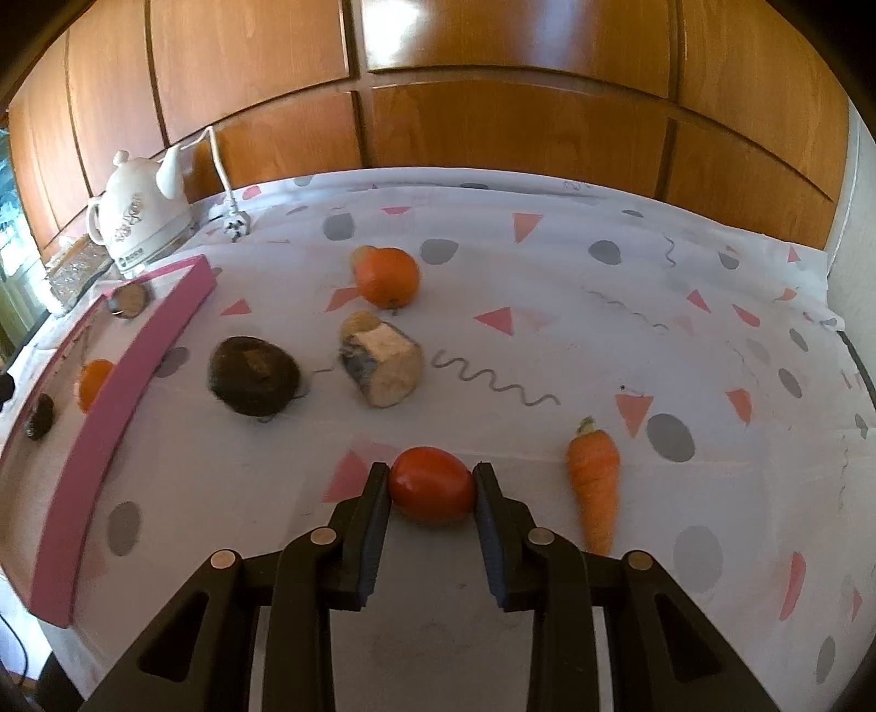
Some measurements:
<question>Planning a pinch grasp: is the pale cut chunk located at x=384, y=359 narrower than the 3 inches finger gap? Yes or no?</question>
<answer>yes</answer>
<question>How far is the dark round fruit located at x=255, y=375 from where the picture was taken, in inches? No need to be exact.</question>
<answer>6</answer>
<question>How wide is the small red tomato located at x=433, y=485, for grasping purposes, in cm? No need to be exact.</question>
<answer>3</answer>
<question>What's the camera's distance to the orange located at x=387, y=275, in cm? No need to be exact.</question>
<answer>19</answer>
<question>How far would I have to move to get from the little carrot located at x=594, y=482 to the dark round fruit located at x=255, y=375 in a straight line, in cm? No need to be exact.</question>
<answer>15</answer>
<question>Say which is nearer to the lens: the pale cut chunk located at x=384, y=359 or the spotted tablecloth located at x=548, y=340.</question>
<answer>pale cut chunk</answer>
